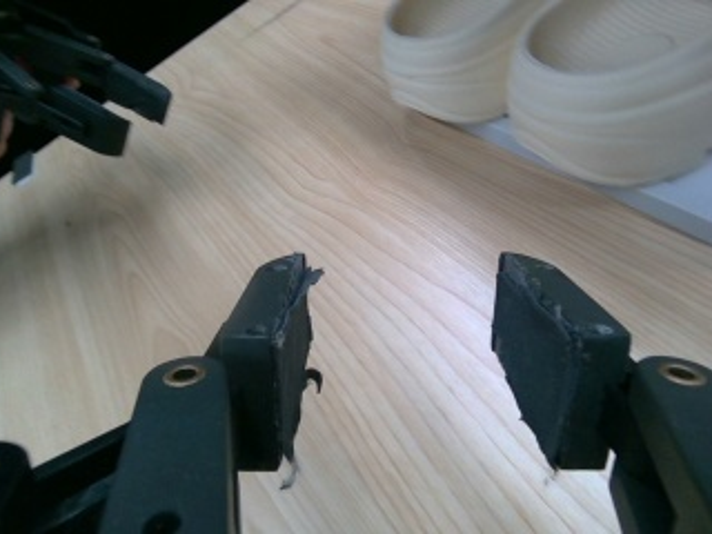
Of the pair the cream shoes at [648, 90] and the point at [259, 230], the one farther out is the point at [259, 230].
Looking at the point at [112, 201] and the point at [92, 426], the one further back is the point at [112, 201].
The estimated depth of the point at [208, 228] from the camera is 30.8 centimetres.
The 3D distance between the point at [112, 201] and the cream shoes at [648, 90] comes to 35.2 centimetres.
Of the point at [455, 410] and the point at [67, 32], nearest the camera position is the point at [455, 410].
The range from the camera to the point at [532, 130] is 20.3 centimetres.
